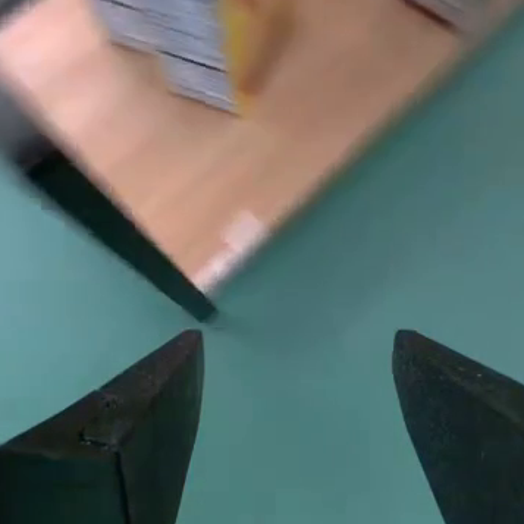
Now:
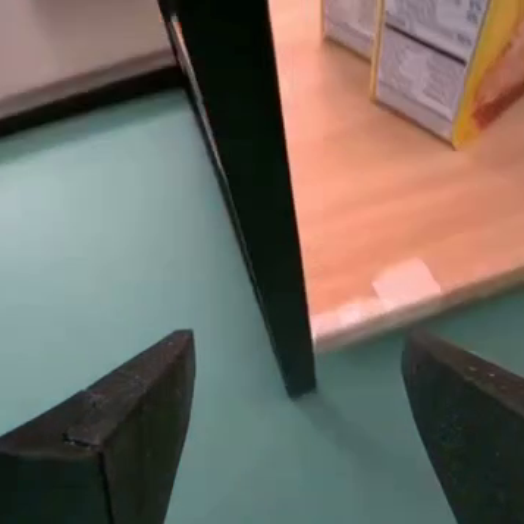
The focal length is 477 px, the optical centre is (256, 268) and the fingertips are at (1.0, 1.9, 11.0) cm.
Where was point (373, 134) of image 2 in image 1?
[181, 124]
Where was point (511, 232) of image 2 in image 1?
[297, 167]
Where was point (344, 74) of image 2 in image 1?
[139, 71]
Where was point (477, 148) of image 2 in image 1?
[258, 113]
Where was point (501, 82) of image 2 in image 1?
[249, 60]
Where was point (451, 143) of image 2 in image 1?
[238, 115]
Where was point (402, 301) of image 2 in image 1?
[245, 243]
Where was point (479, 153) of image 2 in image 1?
[260, 115]
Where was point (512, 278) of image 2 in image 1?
[308, 197]
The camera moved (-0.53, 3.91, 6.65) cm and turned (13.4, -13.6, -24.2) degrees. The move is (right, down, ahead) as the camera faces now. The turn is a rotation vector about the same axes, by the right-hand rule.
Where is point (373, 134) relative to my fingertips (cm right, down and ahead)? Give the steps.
In image 1: (181, 124)
Lens distortion: small
Without the rotation = (181, 124) rotated by (-13.4, 13.6, 24.2) degrees = (333, 243)
Parallax in y = 243 - 134 = 109 px
Pixels from centre = 243 - 268 = -25 px
Depth = (focal length * move down - pixels from centre * move ahead) / parallax = (477 * 3.91 - (-25) * 6.65) / 109 = (1865.07 - (-166.25)) / 109 = 2031.32 / 109 = 18.6 cm
Right of the camera = (x - centre x) * depth / focal length = (373 - 256) * 18.6 / 477 = 4.6 cm
Down from the camera = (y - centre y) * depth / focal length = (134 - 268) * 18.6 / 477 = -5.2 cm
Offset = (right, down, depth) - fingertips = (4.6, -5.2, 18.6) - (1.0, 1.9, 11.0) = (3.6, -7.1, 7.6) cm
Between the fingers? no
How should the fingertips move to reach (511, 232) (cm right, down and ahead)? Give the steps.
In image 1: (297, 167)
Lens distortion: small
Without the rotation = (297, 167) rotated by (-13.4, 13.6, 24.2) degrees = (428, 326)
Parallax in y = 326 - 232 = 94 px
Pixels from centre = 326 - 268 = 58 px
Depth = (focal length * move down - pixels from centre * move ahead) / parallax = (477 * 3.91 - 58 * 6.65) / 94 = (1865.07 - 385.7) / 94 = 1479.37 / 94 = 15.7 cm
Right of the camera = (x - centre x) * depth / focal length = (511 - 256) * 15.7 / 477 = 8.4 cm
Down from the camera = (y - centre y) * depth / focal length = (232 - 268) * 15.7 / 477 = -1.2 cm
Offset = (right, down, depth) - fingertips = (8.4, -1.2, 15.7) - (1.0, 1.9, 11.0) = (7.4, -3.1, 4.7) cm
Between the fingers? no
